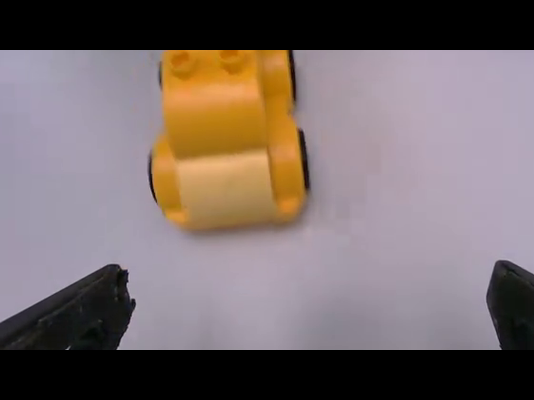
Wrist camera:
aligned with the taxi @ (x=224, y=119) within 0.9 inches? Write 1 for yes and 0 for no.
0
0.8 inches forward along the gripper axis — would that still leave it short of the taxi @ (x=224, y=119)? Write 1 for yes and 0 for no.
1
